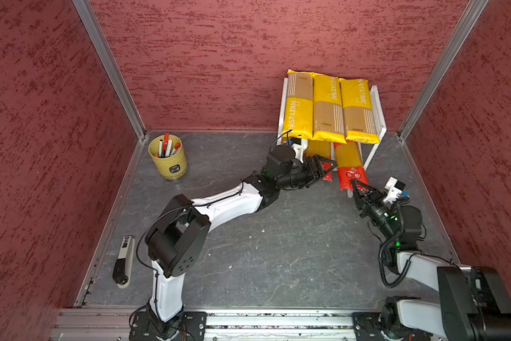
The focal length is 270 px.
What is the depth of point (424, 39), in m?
0.936
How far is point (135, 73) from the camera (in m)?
1.045
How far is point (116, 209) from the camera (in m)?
1.040
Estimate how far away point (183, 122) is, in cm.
123.4
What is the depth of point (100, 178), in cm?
95.9
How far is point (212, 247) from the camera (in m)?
0.897
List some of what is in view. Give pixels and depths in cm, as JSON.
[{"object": "yellow chopstick holder cup", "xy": [166, 152], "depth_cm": 101.7}]
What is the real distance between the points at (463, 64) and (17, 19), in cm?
127.0
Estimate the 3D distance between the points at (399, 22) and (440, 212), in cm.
69.8
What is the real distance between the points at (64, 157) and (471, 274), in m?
1.004
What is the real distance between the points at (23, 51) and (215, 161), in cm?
66.8
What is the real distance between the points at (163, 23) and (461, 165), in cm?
108.9
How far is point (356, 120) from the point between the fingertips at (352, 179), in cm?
18.3
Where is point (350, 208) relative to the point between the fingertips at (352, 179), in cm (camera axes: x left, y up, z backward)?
-4.4, -11.6, -15.7
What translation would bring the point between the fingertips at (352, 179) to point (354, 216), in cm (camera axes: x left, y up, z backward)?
-5.3, -13.9, -13.8
